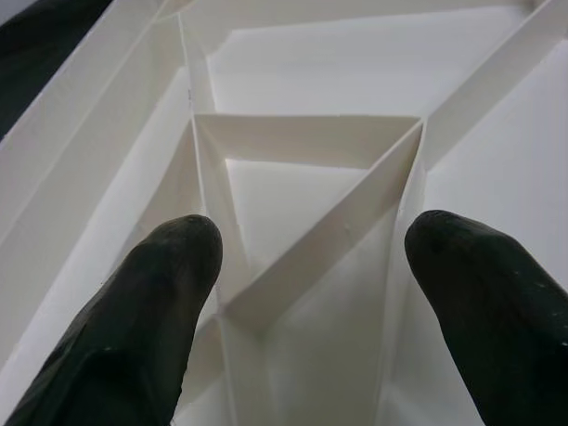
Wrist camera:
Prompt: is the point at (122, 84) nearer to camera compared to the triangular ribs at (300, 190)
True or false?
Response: False

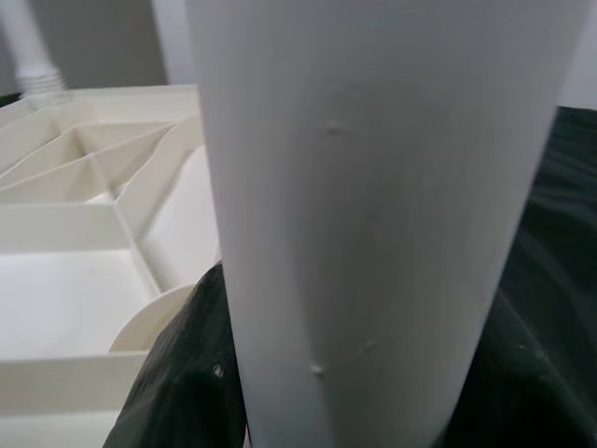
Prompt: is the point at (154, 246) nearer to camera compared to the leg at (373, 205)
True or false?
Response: False

